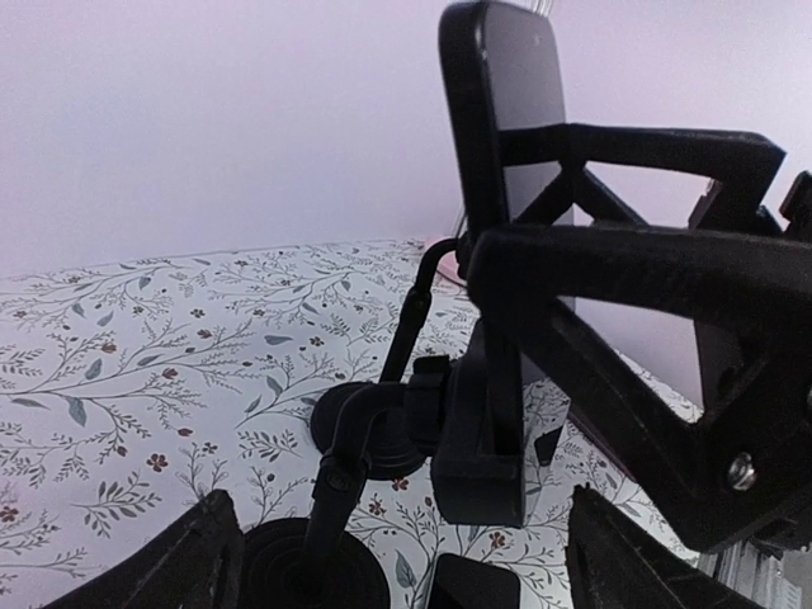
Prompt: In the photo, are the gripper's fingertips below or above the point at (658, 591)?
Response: Above

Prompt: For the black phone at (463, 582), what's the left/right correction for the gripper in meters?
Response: Right 0.044 metres

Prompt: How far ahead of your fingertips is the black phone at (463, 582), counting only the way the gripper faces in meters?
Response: About 0.087 metres

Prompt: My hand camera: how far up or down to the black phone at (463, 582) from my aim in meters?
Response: Down 0.209 metres

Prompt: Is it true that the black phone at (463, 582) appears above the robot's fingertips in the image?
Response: No

